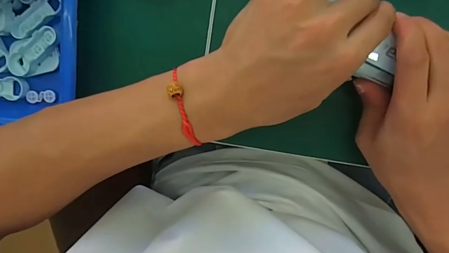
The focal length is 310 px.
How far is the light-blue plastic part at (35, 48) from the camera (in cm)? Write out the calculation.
Opposite edges: (52, 27), (10, 73)
Real span ≈ 4.9 cm
Span in the image = √((52 − 10)² + (73 − 27)²) = 62 px
Depth = focal length × real span ÷ span in the image = 310 × 4.9 ÷ 62 = 24.5 cm
